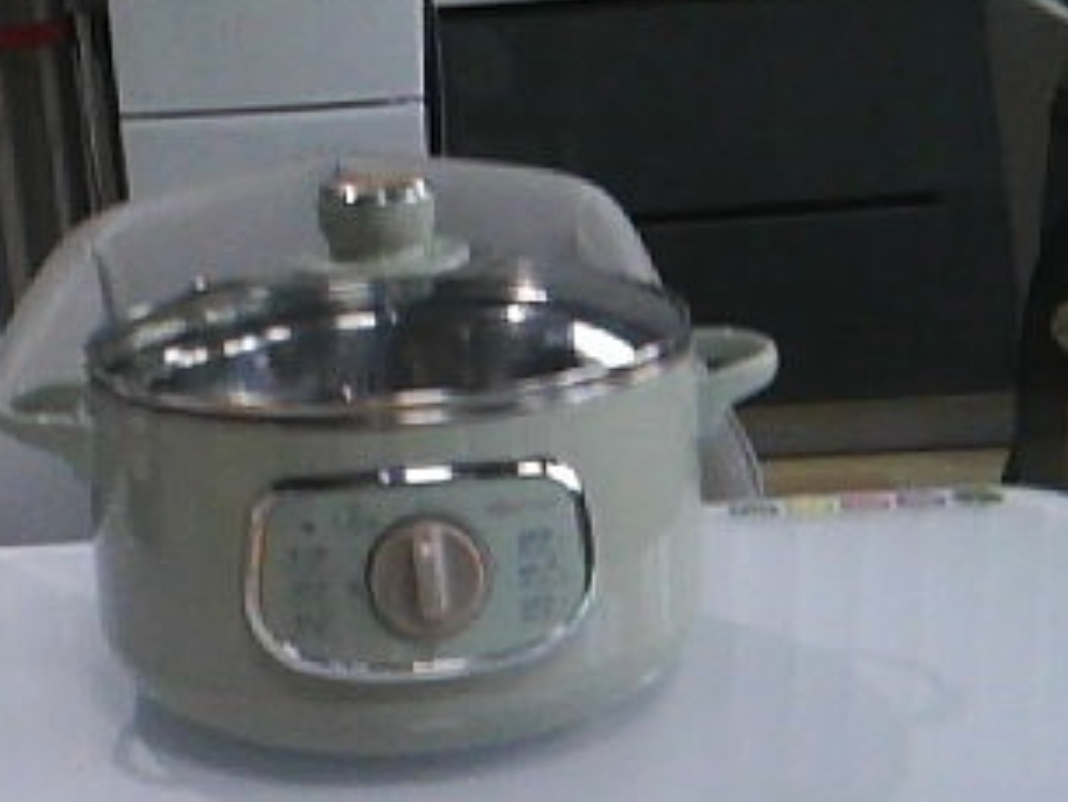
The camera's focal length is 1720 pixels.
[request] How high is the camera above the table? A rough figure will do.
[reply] 297mm
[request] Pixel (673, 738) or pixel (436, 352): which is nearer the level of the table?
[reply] Pixel (673, 738)
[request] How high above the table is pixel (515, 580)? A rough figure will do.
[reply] 84mm
